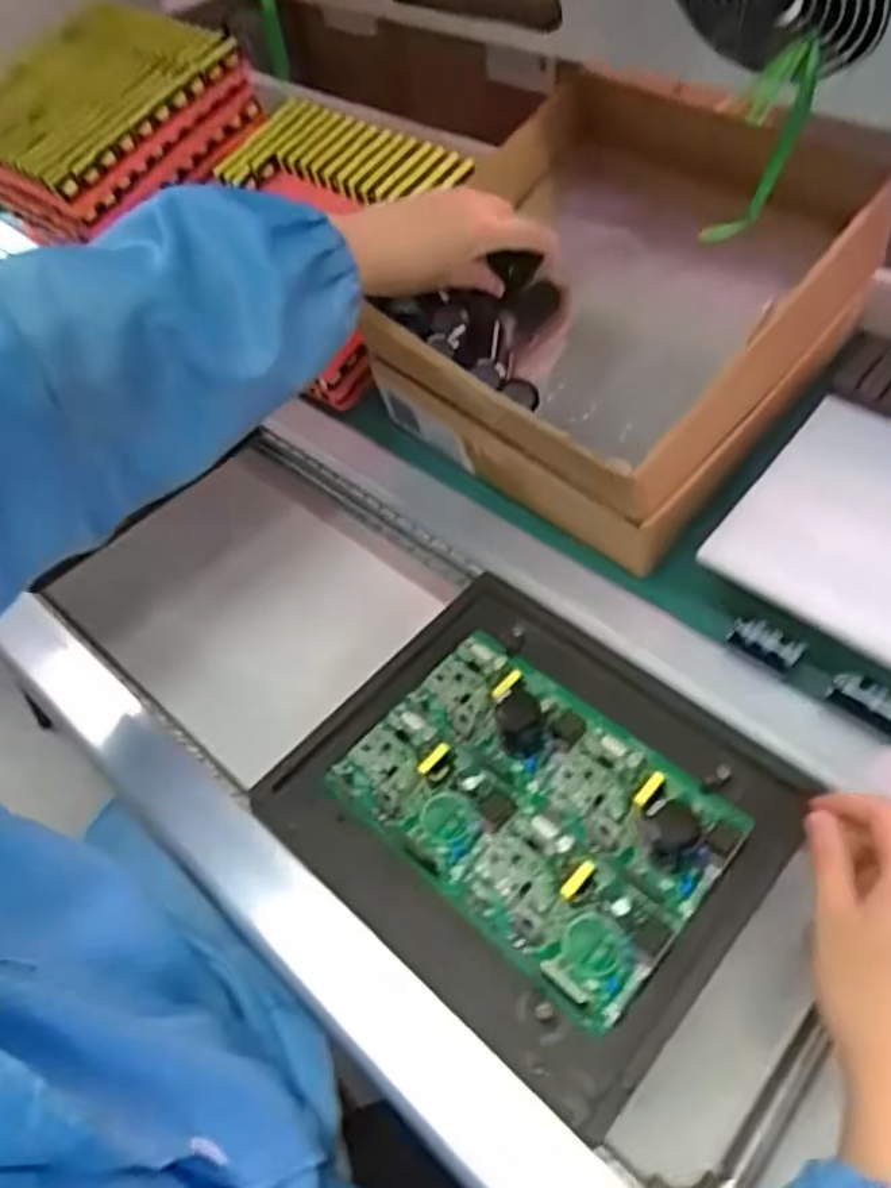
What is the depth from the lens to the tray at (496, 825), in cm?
47.6
